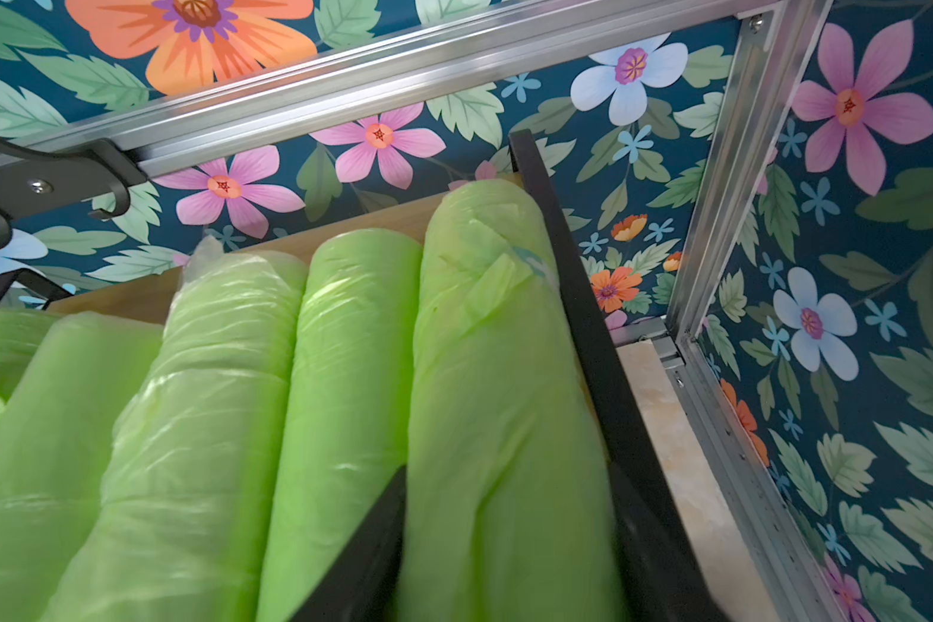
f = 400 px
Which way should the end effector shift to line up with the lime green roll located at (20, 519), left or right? Left!
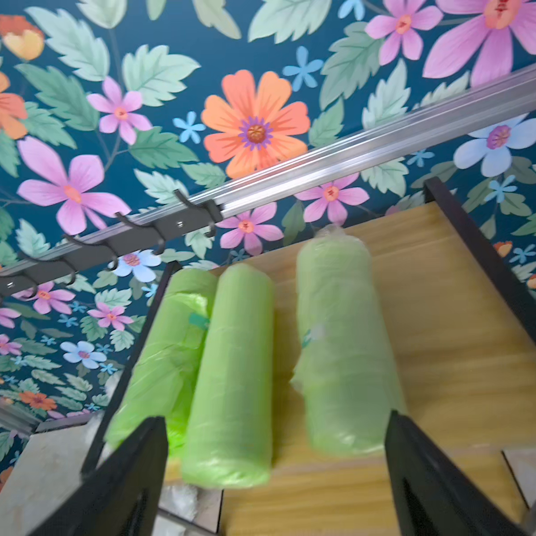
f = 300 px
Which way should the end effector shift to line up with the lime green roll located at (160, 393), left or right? Left!
